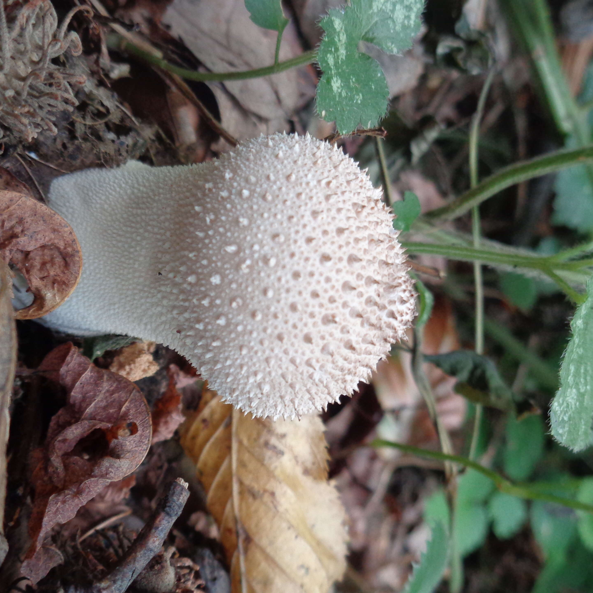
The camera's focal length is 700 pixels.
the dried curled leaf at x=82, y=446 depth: 10.6 cm
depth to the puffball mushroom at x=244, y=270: 8.8 cm
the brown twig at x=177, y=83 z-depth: 12.2 cm
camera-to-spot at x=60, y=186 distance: 10.9 cm
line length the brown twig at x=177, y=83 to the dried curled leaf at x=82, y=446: 6.3 cm
